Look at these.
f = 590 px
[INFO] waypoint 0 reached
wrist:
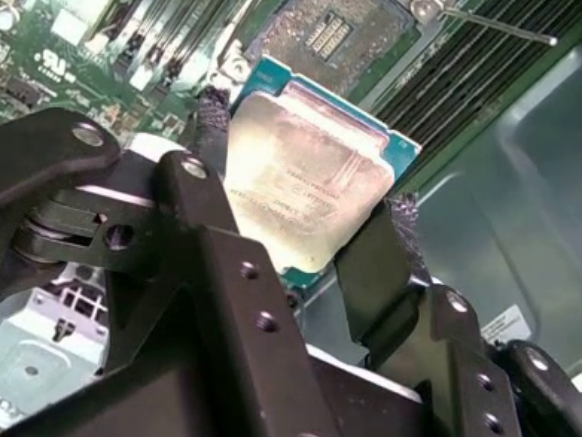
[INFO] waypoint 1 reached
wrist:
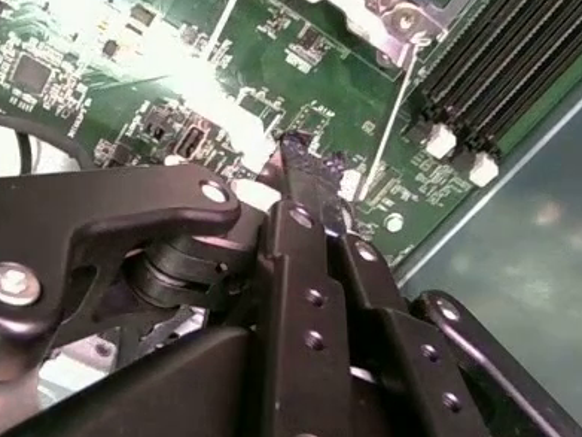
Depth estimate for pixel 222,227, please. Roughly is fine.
Approx. 11 cm.
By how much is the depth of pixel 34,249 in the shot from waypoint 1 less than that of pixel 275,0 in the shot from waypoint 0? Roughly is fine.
18 cm.
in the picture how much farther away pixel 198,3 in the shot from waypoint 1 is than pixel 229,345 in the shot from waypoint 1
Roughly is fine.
Approx. 11 cm.
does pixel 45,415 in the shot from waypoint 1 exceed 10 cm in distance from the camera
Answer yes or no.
No.
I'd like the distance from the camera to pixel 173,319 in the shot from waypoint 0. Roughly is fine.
Approx. 9 cm.
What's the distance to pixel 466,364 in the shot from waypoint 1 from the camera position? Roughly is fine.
Approx. 11 cm.
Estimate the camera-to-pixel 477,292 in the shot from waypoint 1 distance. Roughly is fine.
Approx. 21 cm.
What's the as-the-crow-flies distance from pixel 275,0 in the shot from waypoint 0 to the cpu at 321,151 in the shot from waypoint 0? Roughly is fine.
Approx. 14 cm.
